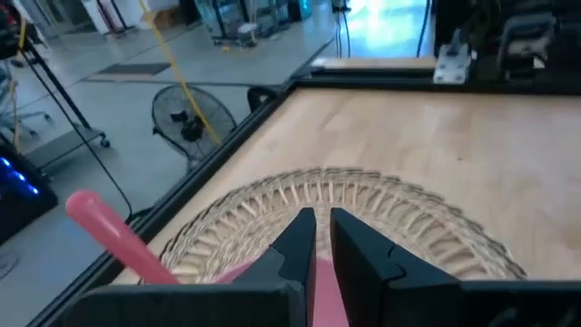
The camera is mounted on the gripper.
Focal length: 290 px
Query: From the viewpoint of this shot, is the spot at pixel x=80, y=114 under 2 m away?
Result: nope
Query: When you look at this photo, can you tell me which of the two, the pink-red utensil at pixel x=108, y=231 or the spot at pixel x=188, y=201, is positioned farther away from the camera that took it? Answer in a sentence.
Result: The more distant is the spot at pixel x=188, y=201.
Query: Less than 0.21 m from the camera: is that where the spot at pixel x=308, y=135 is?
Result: nope
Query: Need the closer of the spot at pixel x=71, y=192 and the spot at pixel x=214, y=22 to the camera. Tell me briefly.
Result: The spot at pixel x=71, y=192.
